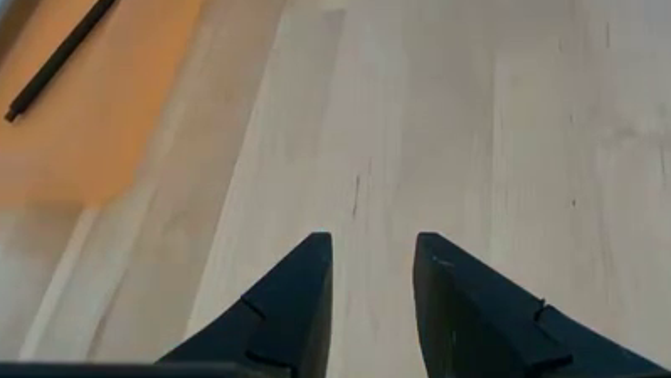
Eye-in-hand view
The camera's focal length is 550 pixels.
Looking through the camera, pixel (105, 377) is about 3.6cm away.
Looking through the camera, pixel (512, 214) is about 25.4cm away.
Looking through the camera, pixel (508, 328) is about 6.8cm away.
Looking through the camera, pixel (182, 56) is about 37.5cm away.
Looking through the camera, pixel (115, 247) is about 30.5cm away.
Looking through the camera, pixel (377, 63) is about 32.5cm away.
